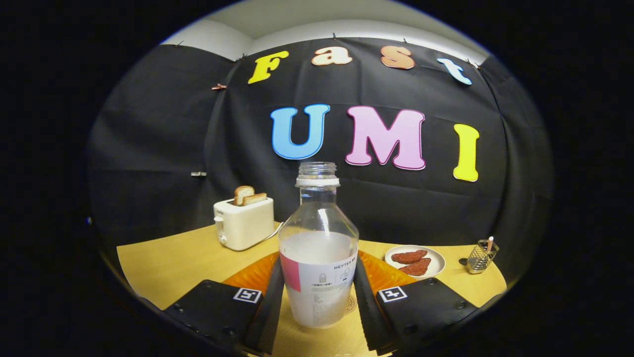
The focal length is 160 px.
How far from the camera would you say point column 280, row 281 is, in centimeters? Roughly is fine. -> 10 centimeters
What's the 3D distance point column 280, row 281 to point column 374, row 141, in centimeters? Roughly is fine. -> 67 centimeters
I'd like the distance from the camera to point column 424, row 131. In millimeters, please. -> 564 millimeters
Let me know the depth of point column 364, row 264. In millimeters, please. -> 113 millimeters
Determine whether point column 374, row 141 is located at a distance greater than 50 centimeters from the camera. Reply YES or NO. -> YES
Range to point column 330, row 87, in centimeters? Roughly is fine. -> 68 centimeters
